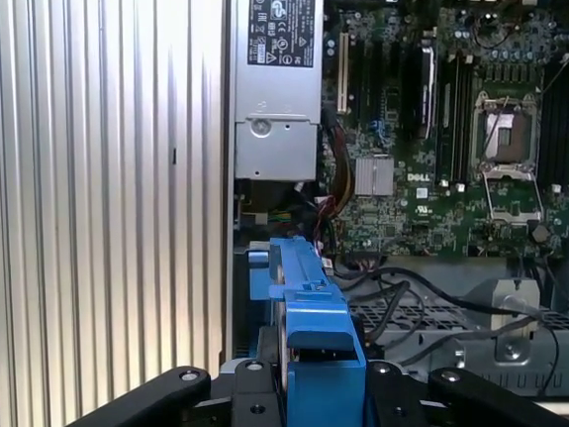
* **nearest to cam (the spot at pixel 413,67|the disk at pixel 318,365):** The disk at pixel 318,365
* **the spot at pixel 231,249 depth (from camera):** 31 cm
* **real distance the spot at pixel 285,377 to the disk at pixel 318,365:** 1 cm
* **camera depth of the spot at pixel 450,352:** 37 cm
* **nearer to lens (the spot at pixel 99,426 / the spot at pixel 33,39):** The spot at pixel 99,426
* **sensor-to-spot at pixel 226,151 distance:** 31 cm
* **the spot at pixel 285,377 camera distance:** 11 cm
* **estimated 3D distance, the spot at pixel 33,39 to the spot at pixel 231,249:** 39 cm
